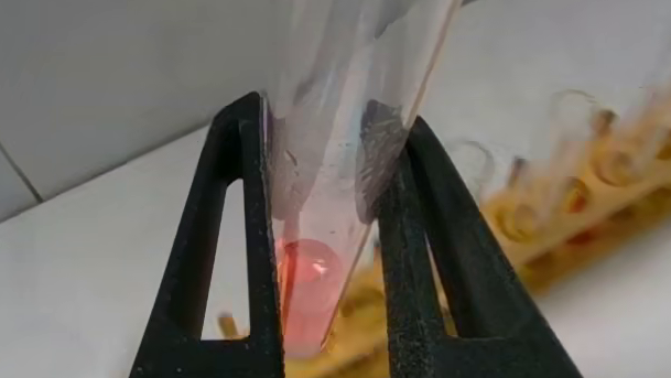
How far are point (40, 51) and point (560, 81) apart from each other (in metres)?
0.355

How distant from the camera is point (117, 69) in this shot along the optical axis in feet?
1.390

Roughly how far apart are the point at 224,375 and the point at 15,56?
0.355 meters

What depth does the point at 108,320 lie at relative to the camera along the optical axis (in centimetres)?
43.8

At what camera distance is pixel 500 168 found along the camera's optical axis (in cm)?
48.7

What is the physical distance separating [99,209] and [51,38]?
5.51 inches

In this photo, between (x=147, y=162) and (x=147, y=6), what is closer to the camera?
(x=147, y=6)

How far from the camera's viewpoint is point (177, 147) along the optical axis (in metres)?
0.505

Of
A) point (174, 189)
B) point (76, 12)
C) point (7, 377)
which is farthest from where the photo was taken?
point (174, 189)

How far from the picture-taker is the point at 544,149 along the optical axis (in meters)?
0.494

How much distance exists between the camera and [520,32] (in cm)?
54.8

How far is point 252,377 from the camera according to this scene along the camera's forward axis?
3.10 inches

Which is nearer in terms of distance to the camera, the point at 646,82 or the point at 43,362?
the point at 43,362

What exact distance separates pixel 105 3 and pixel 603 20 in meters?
0.371

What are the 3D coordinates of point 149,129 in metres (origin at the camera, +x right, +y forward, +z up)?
(-0.130, 0.482, 0.041)

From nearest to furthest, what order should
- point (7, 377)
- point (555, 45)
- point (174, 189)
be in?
point (7, 377) → point (174, 189) → point (555, 45)

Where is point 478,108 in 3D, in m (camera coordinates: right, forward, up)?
(0.100, 0.513, 0.057)

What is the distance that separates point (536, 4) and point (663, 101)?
181 mm

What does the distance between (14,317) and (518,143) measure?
1.154 feet

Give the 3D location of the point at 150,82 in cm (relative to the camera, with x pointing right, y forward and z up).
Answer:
(-12.0, 44.6, 6.9)

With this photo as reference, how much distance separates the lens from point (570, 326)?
0.429 meters

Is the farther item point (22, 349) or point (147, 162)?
point (147, 162)

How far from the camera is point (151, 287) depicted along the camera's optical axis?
44.9 cm
